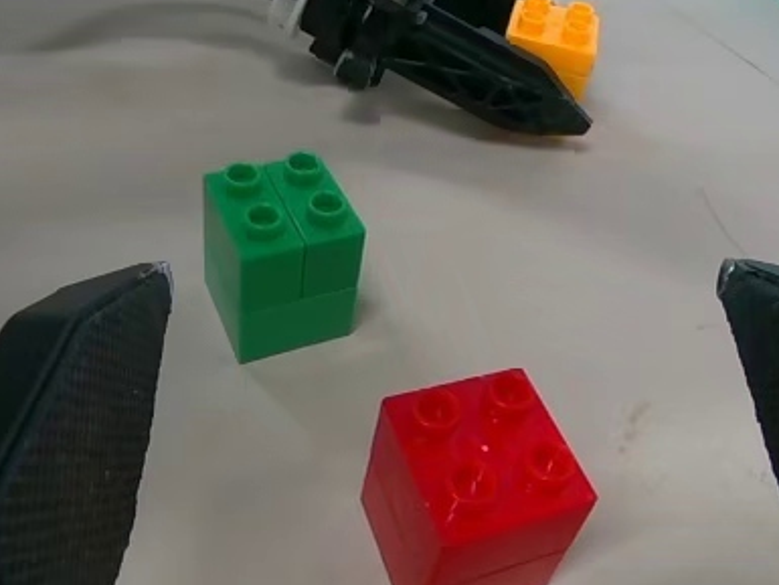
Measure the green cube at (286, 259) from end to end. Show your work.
Actual span ≈ 4.6 cm
Edge pixels: (260, 162), (310, 346)
Span in pixels = √((310 - 260)² + (346 - 162)²) = 191 px
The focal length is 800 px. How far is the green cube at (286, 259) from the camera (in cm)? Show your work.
Depth = focal length · actual span / span in pixels = 800 · 4.6 / 191 = 19.3 cm
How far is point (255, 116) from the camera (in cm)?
26.4
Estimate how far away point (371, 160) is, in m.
0.26
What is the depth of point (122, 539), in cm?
8.4
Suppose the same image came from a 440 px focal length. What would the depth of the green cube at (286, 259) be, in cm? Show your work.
Depth = focal length · actual span / span in pixels = 440 · 4.6 / 191 = 10.6 cm
